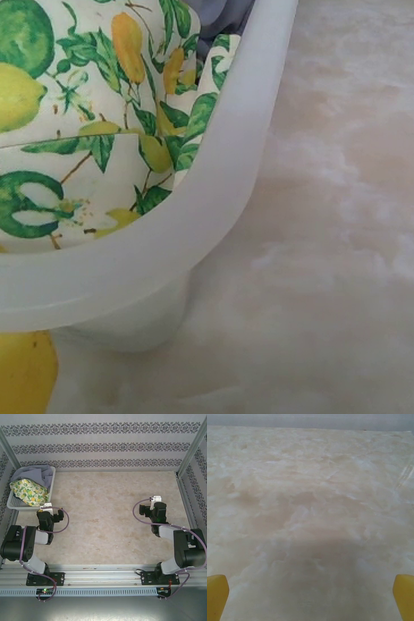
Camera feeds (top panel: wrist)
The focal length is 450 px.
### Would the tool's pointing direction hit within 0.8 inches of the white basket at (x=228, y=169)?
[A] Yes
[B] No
[B]

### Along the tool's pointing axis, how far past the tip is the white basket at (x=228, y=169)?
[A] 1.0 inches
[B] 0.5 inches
[A]

